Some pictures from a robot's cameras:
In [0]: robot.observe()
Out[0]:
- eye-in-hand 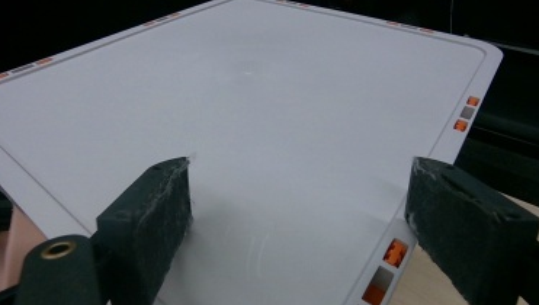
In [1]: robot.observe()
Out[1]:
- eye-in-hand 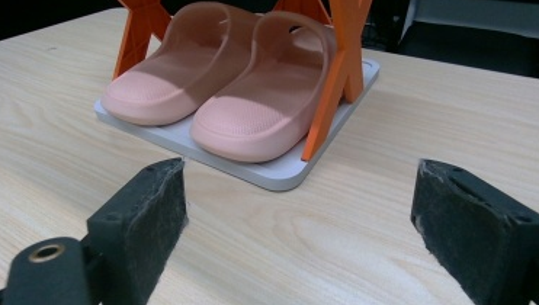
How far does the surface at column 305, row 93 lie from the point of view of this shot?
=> Looks like 28.2cm.
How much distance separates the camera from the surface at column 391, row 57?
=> It's roughly 45.0cm from the lens.
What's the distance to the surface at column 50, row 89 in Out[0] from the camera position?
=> Its depth is about 18.1cm.
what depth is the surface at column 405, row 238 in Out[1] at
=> It's 21.1cm away.
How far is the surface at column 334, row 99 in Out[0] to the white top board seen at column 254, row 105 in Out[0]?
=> That's roughly 4.3cm.
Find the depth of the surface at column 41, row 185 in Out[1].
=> Somewhere near 25.6cm.
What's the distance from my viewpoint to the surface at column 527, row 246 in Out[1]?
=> The depth is 6.2cm.
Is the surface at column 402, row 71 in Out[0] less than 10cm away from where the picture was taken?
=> no
